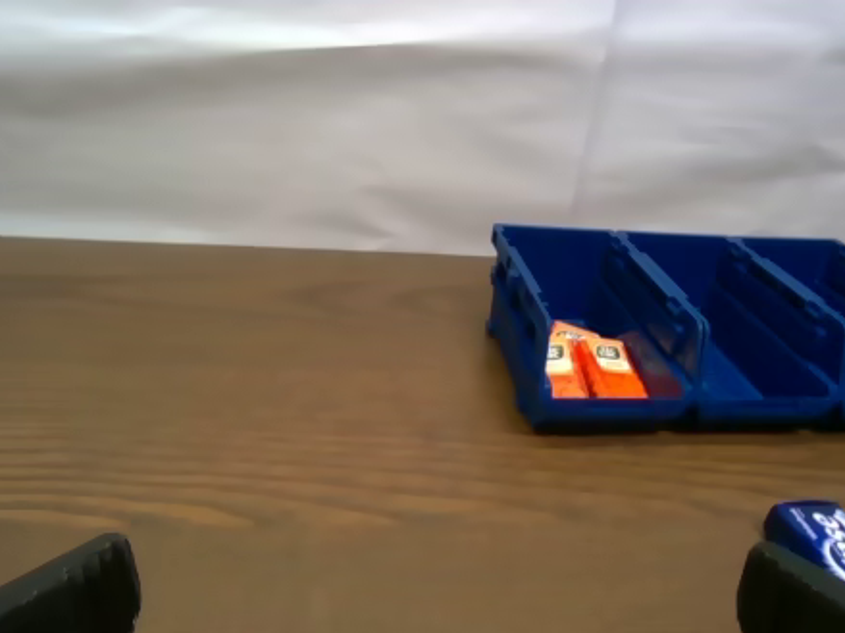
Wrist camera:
**How far off are the gripper fingertips from the orange candies near 595,366? (in m)**
The orange candies near 595,366 is located 0.335 m from the end effector's fingertips.

**Robot hand: nearer to the blue bar near 842,549 or to the tray near 768,408?**
Of the blue bar near 842,549 and the tray near 768,408, the one closer to the gripper's fingertips is the blue bar.

